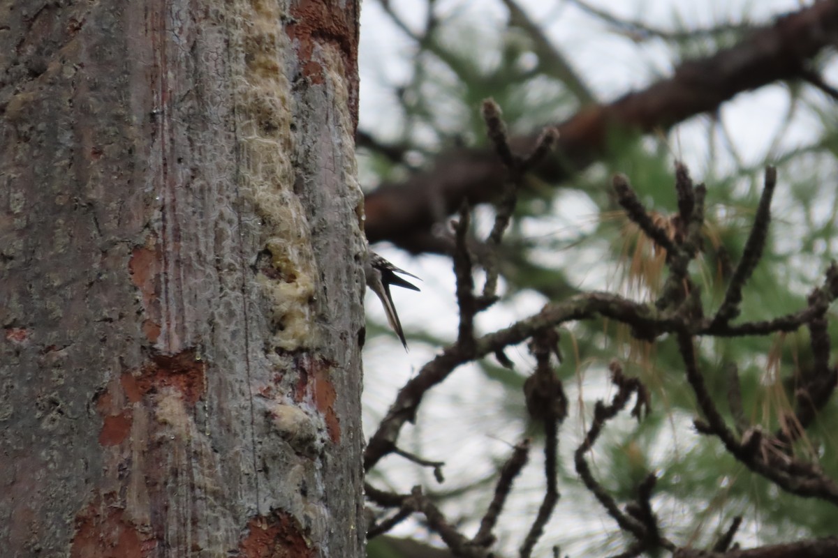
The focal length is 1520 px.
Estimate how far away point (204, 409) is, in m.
0.68
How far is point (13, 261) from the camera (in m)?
0.69
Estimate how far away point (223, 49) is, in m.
0.72
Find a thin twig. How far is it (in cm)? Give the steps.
Location: (750, 252)
Endpoints: (723, 322), (775, 168)
Span in the image = √((775 − 723)² + (322 − 168)²) = 163 px
Physical span ≈ 10.0 cm
Depth = focal length × physical span ÷ span in the image = 1520 × 10.0 ÷ 163 = 93.3 cm
